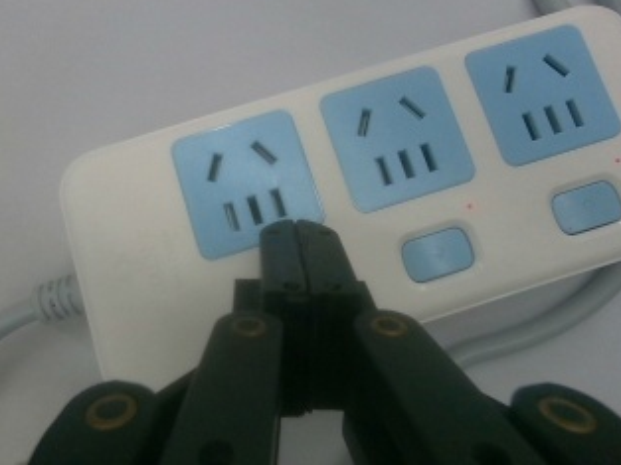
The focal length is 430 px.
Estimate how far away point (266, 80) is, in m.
0.151
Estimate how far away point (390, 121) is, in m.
0.115
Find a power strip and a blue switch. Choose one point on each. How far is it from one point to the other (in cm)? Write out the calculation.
Power strip: pixel (477, 155), depth: about 11.3 cm
Blue switch: pixel (588, 206), depth: about 11.1 cm
Gap in the image plane: about 3.1 cm
Depth gap = 11.3 - 11.1 = 0.2 cm
Total distance = sqrt(gap in the image plane^2 + depth gap^2) = sqrt(3.1^2 + 0.2^2) = 3.1 cm
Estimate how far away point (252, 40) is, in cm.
15.3
